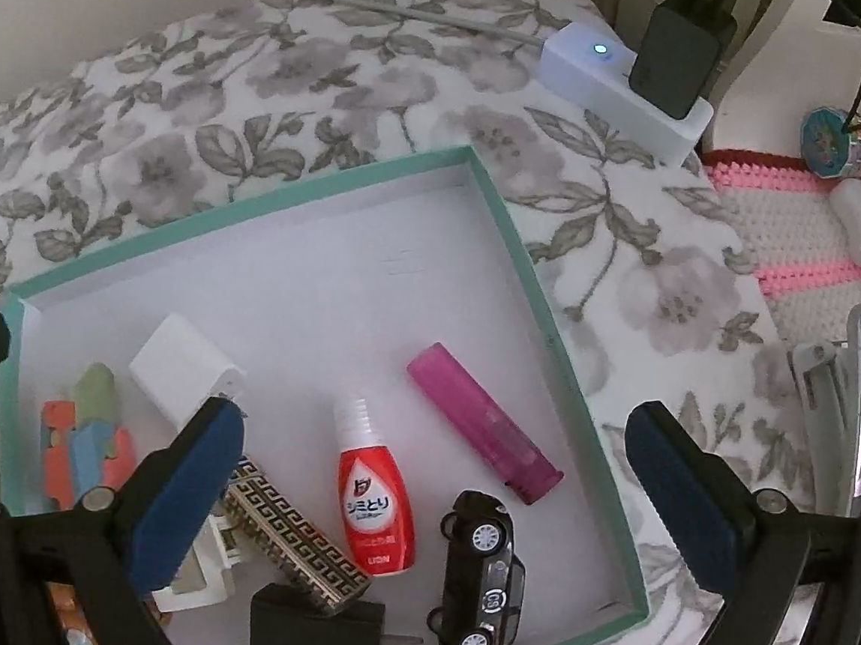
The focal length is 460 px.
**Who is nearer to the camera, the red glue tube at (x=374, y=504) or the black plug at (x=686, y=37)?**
The red glue tube.

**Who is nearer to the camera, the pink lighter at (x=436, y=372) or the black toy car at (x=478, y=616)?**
The black toy car.

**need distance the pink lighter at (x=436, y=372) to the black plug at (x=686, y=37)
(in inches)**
8.2 inches.

